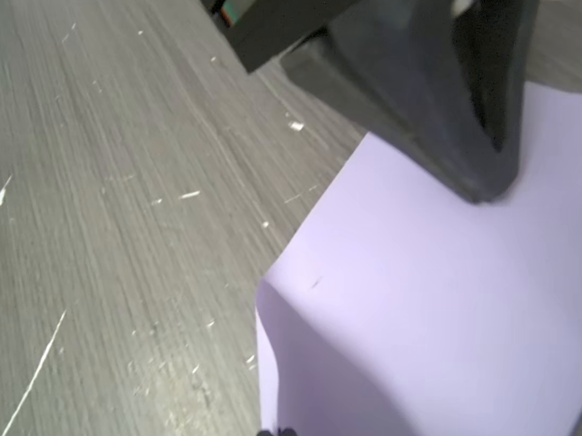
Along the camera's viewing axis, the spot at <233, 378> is 12.5 cm out.
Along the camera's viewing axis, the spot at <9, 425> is 14.1 cm out.
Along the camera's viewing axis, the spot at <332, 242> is 13.6 cm out.
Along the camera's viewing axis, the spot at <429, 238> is 12.6 cm out.
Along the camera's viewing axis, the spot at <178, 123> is 18.9 cm out.
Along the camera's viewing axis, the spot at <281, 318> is 12.9 cm out.
